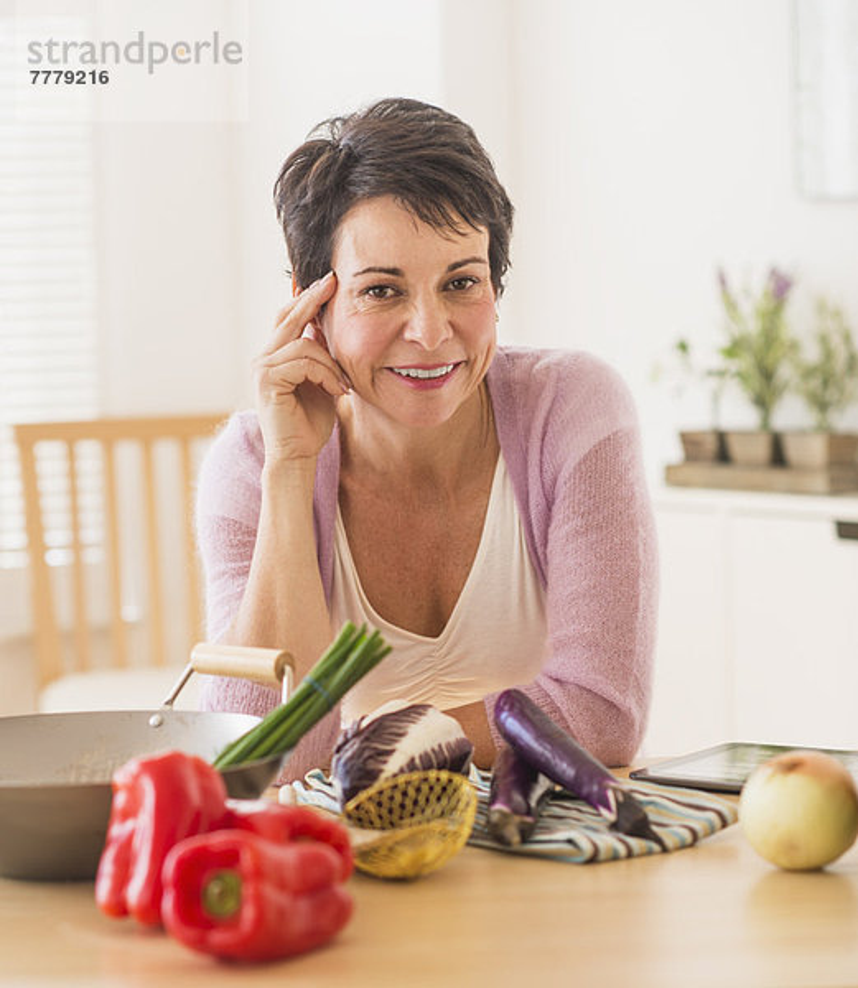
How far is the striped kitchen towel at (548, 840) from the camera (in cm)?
156.0
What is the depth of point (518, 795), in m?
1.564
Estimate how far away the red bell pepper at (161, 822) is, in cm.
139.7
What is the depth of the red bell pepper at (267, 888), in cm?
136.1
